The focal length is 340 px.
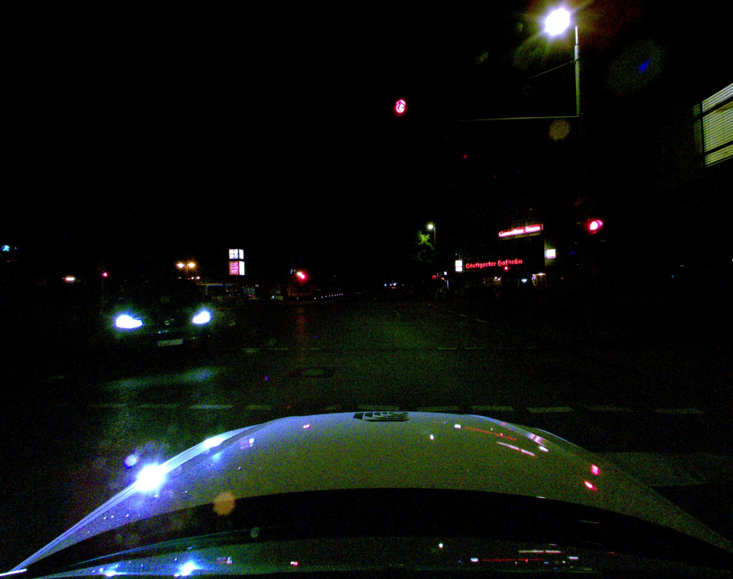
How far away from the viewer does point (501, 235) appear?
35631 millimetres

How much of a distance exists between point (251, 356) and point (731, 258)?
18475 mm

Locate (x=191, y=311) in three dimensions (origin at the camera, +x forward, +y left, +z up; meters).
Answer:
(8.28, 4.22, -0.53)

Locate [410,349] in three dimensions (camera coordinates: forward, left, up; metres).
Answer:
(7.98, -1.06, -1.41)

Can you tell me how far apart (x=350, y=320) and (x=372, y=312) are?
524cm

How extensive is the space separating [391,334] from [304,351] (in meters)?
3.42

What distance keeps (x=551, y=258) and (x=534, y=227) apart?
341cm

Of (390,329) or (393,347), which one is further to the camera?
(390,329)

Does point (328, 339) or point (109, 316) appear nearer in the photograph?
point (328, 339)

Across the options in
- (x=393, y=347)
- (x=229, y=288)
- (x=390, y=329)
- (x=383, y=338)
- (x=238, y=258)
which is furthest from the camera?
(x=229, y=288)

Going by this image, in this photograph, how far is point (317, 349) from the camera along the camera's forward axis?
8480 millimetres

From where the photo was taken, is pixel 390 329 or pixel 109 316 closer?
pixel 390 329

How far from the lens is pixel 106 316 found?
2252cm

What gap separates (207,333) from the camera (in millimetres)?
8469

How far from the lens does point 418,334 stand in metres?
10.7

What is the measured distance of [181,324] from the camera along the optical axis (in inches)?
316

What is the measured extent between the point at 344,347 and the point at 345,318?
8.32m

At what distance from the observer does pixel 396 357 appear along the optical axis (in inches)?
287

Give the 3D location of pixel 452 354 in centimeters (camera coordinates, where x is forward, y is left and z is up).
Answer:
(746, -192, -143)

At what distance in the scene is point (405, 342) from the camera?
9.17 meters

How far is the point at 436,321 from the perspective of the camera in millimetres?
14637

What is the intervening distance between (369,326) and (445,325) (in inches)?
116

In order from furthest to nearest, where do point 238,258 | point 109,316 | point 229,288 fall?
point 229,288 > point 238,258 > point 109,316
